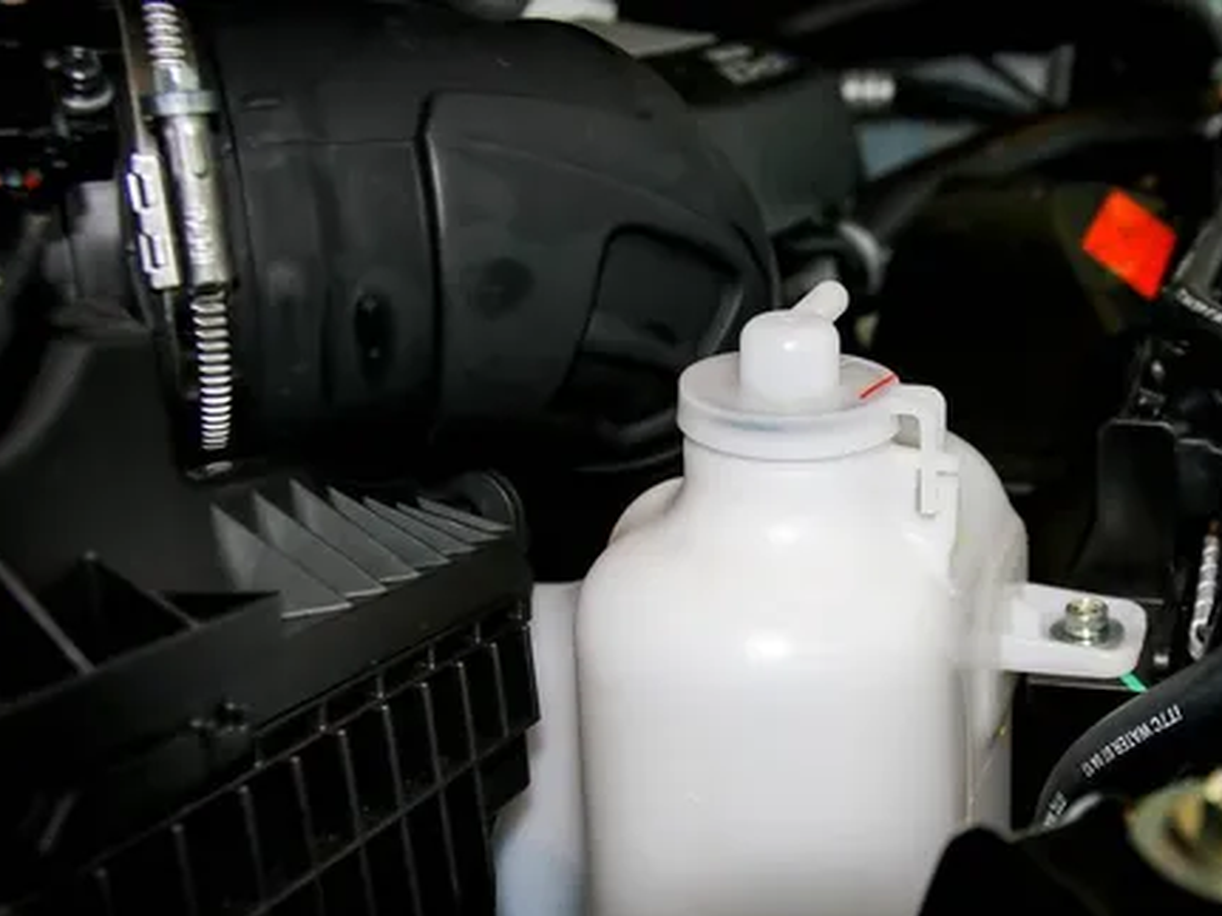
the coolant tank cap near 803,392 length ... 6.2 cm
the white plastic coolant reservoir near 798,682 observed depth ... 57.5 cm
